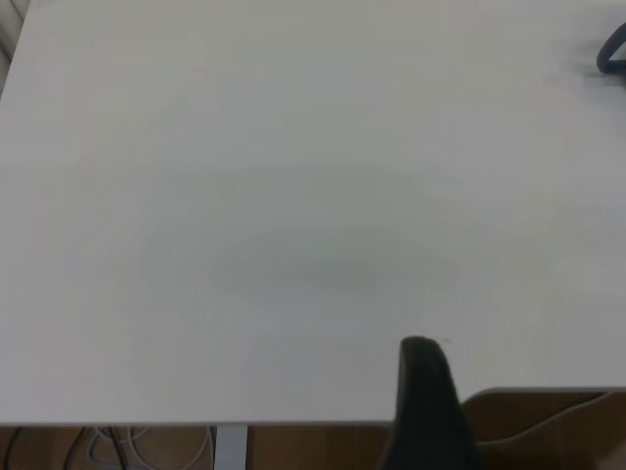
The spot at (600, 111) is 0.0 cm above the tabletop.
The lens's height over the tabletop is 45.5 cm.
